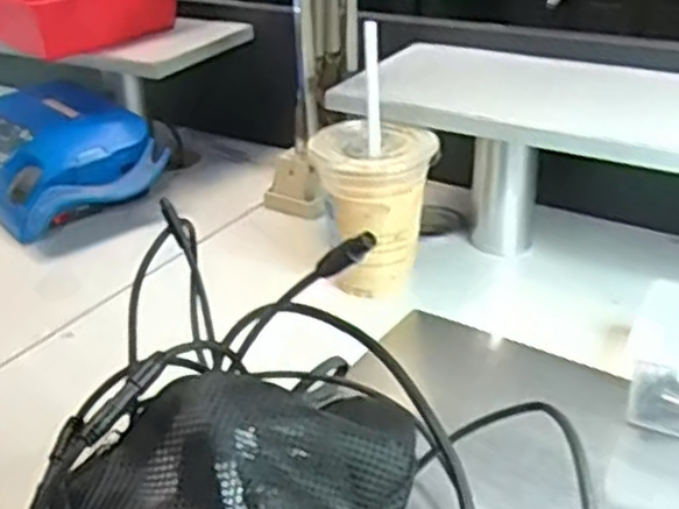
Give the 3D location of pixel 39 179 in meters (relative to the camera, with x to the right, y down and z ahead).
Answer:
(-0.272, -0.067, 0.741)

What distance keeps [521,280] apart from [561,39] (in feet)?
0.68

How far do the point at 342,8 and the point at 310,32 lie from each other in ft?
0.12

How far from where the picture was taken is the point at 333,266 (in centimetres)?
38.7

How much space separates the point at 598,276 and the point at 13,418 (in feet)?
1.62

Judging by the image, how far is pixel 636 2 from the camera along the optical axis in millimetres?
1681

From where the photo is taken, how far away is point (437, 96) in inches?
25.97

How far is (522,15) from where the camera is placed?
1.75m

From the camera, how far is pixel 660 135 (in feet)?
2.27

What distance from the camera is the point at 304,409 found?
42.5 centimetres

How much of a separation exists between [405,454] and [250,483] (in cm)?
8.3

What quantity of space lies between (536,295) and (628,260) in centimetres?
8.0

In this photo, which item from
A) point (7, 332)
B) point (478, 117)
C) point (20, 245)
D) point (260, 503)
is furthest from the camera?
point (20, 245)

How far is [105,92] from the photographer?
88.7 centimetres

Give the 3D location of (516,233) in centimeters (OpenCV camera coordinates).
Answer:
(14.4, -1.8, 72.9)

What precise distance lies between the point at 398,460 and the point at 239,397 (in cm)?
8.4

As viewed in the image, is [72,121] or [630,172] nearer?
[630,172]

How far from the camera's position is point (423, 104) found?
2.126ft

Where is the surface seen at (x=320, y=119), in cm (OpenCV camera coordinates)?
(-1.6, -11.4, 71.8)

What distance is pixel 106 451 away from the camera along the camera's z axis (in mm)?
409

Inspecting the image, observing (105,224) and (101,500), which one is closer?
(101,500)

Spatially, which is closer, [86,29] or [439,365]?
[439,365]

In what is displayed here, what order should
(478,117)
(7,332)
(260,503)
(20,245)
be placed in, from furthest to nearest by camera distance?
(20,245), (478,117), (7,332), (260,503)
